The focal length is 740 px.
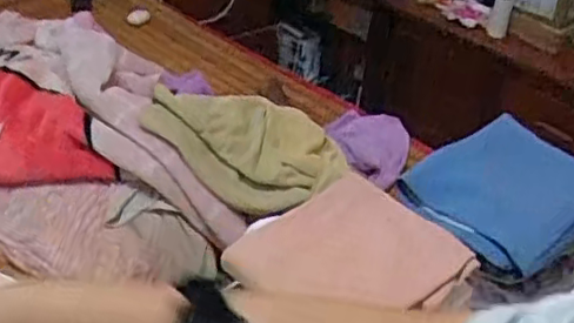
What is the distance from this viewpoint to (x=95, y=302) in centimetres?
31.8

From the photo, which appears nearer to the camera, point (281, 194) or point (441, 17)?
point (281, 194)

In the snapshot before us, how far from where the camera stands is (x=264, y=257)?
35.66 inches

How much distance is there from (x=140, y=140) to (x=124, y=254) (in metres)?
0.184

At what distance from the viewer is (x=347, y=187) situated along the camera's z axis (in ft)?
3.068

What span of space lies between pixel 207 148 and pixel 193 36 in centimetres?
74.6

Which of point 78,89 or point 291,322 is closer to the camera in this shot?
point 291,322

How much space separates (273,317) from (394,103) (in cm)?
235.3

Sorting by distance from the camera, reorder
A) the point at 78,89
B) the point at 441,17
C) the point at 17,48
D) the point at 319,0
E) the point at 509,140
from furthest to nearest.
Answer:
the point at 319,0 > the point at 441,17 > the point at 17,48 > the point at 78,89 > the point at 509,140

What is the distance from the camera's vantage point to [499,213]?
1.208m

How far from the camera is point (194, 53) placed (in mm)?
1927

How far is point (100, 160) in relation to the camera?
1.193 meters

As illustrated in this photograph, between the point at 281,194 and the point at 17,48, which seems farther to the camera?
the point at 17,48

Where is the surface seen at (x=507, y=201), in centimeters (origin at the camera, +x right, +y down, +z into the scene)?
(35.7, 6.5, 119.5)

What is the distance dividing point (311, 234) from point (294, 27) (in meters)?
1.896

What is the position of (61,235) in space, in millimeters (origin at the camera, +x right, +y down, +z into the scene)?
(-367, 121, 1207)

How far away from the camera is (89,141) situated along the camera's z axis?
1197mm

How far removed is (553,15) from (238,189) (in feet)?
3.580

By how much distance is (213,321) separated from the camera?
0.339 meters

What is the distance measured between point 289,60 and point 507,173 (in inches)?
71.29

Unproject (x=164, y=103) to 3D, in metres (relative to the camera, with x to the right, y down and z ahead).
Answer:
(-0.200, -0.094, 1.201)

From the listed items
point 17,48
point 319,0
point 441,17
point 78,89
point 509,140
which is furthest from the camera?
point 319,0

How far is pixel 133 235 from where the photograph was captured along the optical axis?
1.184 meters
